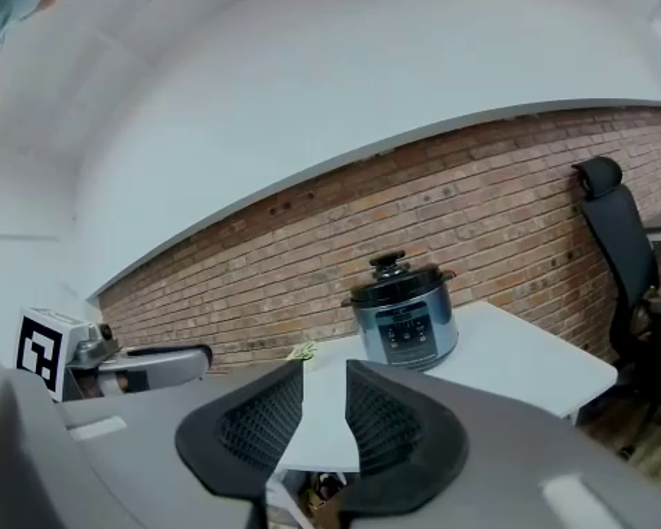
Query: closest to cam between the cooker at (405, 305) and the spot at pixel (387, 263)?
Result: Of the cooker at (405, 305) and the spot at pixel (387, 263), the lower depth value goes to the cooker at (405, 305).
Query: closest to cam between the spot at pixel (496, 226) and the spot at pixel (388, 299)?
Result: Of the spot at pixel (496, 226) and the spot at pixel (388, 299), the lower depth value goes to the spot at pixel (388, 299).
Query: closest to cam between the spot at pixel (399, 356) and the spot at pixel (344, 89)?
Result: Of the spot at pixel (399, 356) and the spot at pixel (344, 89), the lower depth value goes to the spot at pixel (399, 356).
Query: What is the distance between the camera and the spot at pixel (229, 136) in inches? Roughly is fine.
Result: The spot at pixel (229, 136) appears at a camera distance of 31 inches.
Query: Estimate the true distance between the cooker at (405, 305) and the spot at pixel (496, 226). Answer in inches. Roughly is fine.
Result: The actual distance between the cooker at (405, 305) and the spot at pixel (496, 226) is close to 25 inches.
